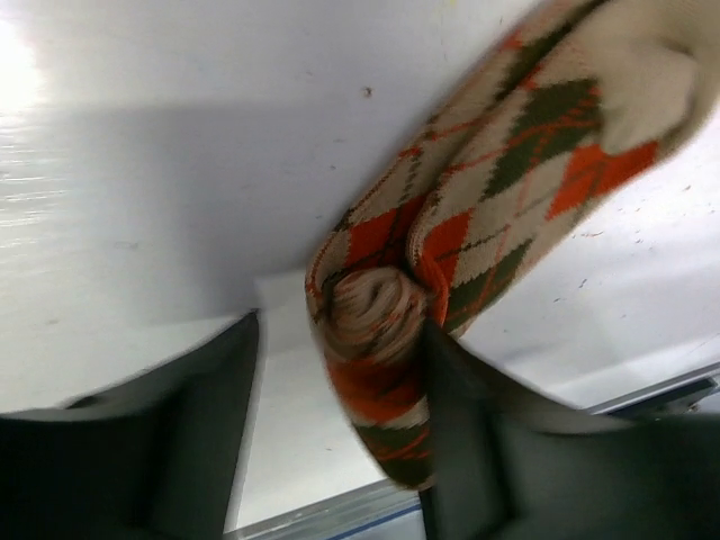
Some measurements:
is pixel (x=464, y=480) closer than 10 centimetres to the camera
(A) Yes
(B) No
(A)

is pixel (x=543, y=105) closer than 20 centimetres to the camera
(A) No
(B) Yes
(B)

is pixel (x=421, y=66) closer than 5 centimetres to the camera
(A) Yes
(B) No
(B)

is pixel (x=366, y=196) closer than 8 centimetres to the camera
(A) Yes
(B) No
(B)

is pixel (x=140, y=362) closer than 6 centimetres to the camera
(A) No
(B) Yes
(A)

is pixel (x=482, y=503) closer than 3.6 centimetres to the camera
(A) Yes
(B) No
(B)

